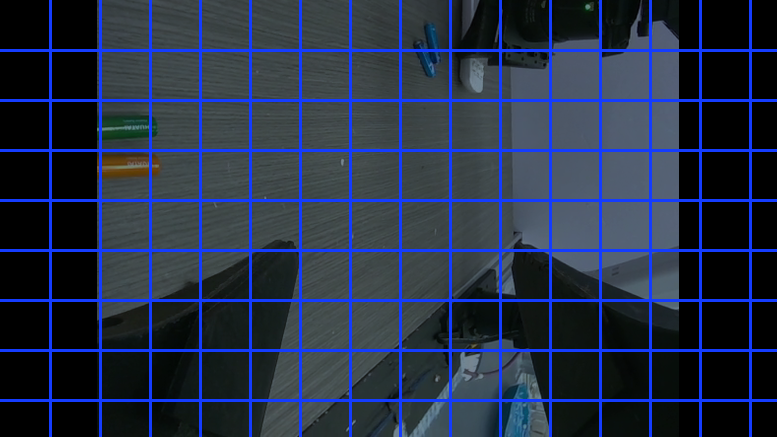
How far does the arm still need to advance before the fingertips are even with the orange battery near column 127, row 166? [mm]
39 mm
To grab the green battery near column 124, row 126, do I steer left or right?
Left
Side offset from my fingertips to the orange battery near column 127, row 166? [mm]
121 mm to the left
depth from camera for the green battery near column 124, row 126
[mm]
166 mm
